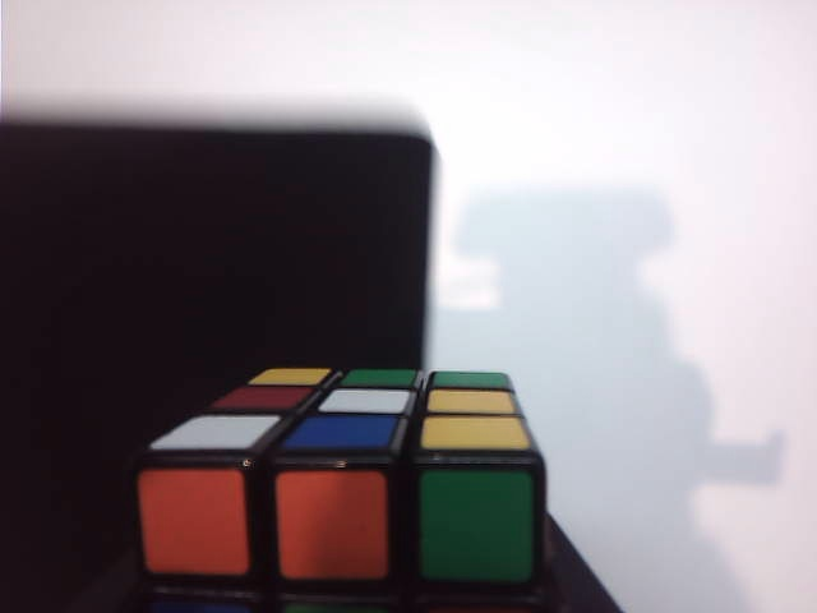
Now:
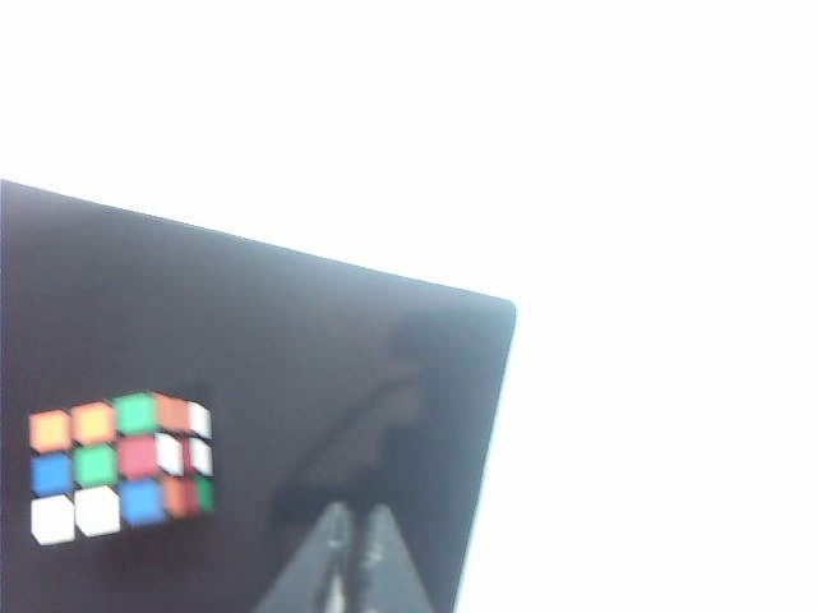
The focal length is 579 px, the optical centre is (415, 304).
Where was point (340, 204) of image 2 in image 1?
[210, 61]
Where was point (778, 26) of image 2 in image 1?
out of view
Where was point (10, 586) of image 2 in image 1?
out of view
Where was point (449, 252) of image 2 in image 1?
[351, 93]
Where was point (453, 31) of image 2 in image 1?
out of view
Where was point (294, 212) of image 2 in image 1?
[158, 82]
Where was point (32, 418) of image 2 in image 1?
out of view
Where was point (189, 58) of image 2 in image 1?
out of view
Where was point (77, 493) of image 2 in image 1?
out of view
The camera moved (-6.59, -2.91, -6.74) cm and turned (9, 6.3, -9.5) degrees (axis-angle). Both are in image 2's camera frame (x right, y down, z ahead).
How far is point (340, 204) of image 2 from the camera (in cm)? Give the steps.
Same point in image 1: (210, 61)
Lens distortion: small
Without the rotation = (210, 61) rotated by (-9, -6.3, 9.5) degrees = (185, 120)
Parallax in x = 185 - 340 = -155 px
Pixels from centre = 185 - 415 = -230 px
Depth = (focal length * move right - pixels from centre * move ahead) / parallax = (579 * (-6.59) - (-230) * (-6.74)) / (-155) = (-3815.61 - 1550.2) / (-155) = -5365.81 / (-155) = 34.6 cm
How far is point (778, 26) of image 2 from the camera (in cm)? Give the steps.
Same point in image 1: out of view, so can't triangulate
Depth ~ 37.0 cm
